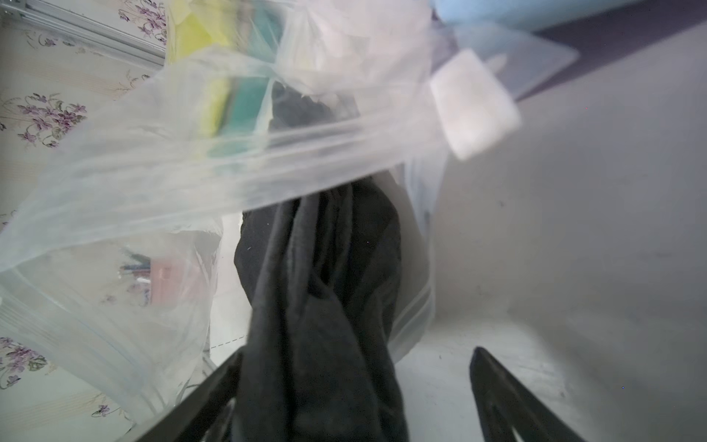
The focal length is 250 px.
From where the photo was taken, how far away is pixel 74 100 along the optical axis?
0.56 meters

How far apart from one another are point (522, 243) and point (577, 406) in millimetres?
60

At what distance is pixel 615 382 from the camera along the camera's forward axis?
0.09m

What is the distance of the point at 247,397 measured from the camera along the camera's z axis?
0.233 ft

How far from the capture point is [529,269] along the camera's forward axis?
10.8 centimetres

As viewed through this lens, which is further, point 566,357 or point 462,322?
point 462,322

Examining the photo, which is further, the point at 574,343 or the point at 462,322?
the point at 462,322

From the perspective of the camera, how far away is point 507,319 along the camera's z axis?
113 mm

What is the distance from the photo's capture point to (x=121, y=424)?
0.53m

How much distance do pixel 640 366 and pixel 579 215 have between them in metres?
0.05

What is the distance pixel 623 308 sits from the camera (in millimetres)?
86

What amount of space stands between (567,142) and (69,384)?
837 mm

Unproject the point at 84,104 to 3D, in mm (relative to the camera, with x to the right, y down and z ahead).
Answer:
(-626, -247, 570)

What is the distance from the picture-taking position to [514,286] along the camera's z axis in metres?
0.11

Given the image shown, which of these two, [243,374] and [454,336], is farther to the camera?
[454,336]

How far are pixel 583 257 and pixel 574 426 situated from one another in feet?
0.20

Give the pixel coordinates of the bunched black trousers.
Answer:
(316, 298)

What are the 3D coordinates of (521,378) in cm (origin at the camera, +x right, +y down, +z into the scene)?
(7.2, 6.5, 10.8)
